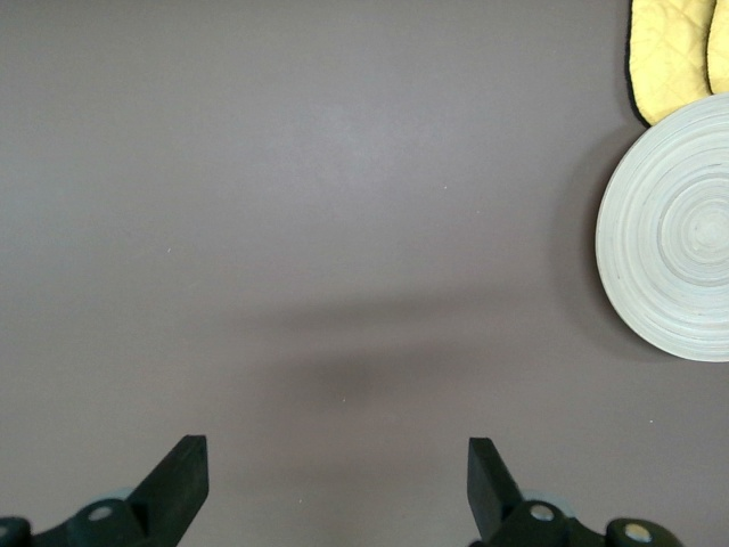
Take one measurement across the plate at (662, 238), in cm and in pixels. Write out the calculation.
True size ≈ 26.0 cm
Edges: (662, 121), (662, 349)
Apparent size = 349 - 121 = 228 px
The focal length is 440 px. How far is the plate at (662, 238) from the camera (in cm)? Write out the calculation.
Distance from the camera = focal length * true size / apparent size = 440 * 26.0 / 228 = 50.2 cm
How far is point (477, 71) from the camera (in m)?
0.488
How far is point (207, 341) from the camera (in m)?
0.539
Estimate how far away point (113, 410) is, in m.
0.555
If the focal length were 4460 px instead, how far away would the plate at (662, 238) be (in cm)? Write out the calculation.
Distance from the camera = focal length * true size / apparent size = 4460 * 26.0 / 228 = 508.6 cm
